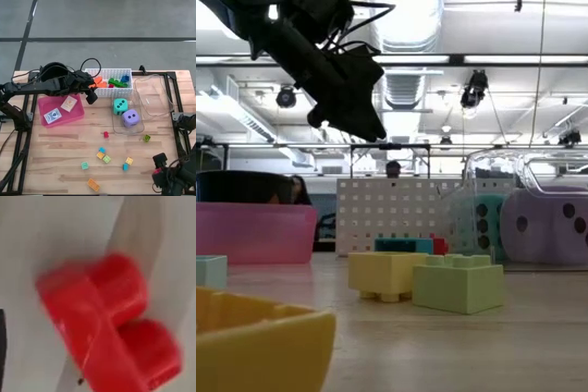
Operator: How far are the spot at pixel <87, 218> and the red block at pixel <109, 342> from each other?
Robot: 5.2 centimetres
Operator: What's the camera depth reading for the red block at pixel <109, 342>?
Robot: 14.8 centimetres
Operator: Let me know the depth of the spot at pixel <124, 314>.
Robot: 15.4 centimetres
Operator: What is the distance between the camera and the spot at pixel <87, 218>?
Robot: 16.4 centimetres
